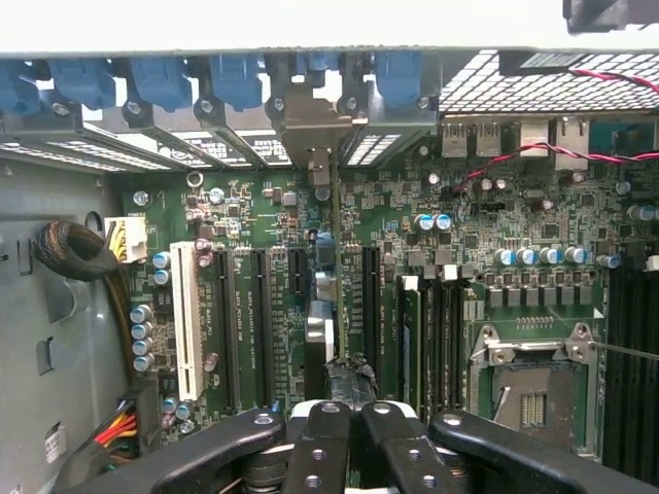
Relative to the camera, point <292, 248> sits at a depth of 22.4 cm.
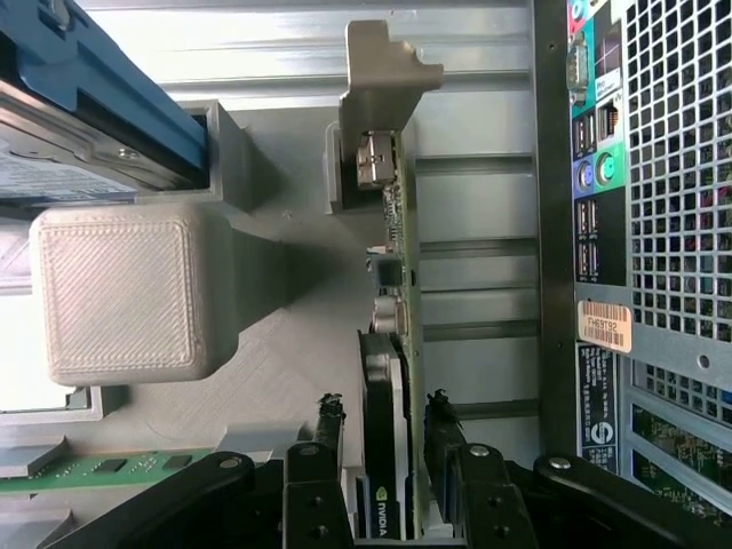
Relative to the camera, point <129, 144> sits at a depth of 11.7 cm.
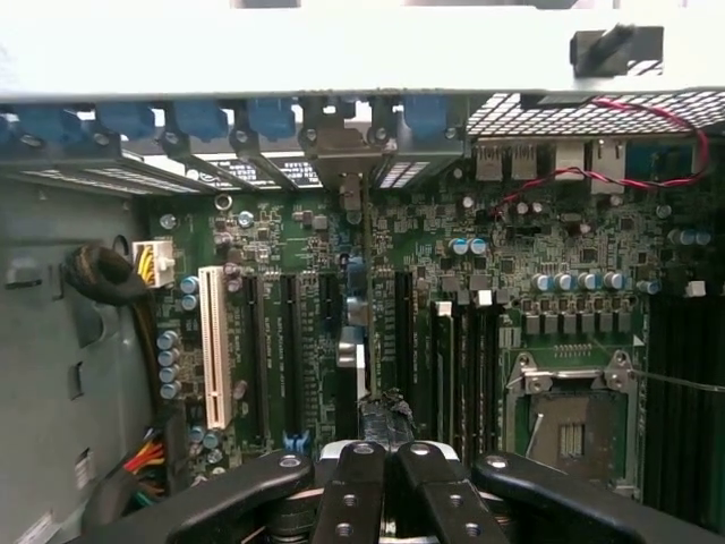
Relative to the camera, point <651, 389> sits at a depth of 25.3 cm.
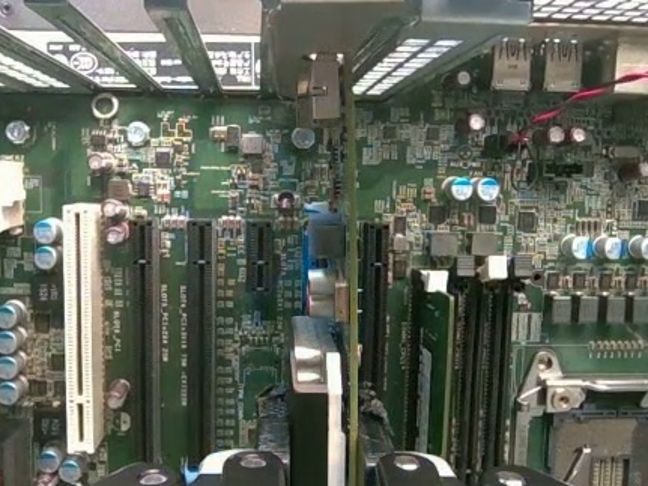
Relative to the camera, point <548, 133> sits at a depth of 21.0 cm.
